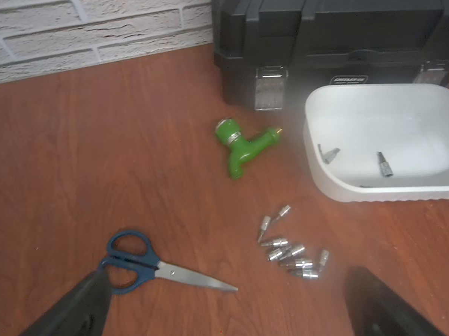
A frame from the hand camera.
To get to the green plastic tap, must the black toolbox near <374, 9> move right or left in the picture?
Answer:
Left.
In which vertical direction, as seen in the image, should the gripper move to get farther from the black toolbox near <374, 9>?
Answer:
Down.
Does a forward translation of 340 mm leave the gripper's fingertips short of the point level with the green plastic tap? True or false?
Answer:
False.
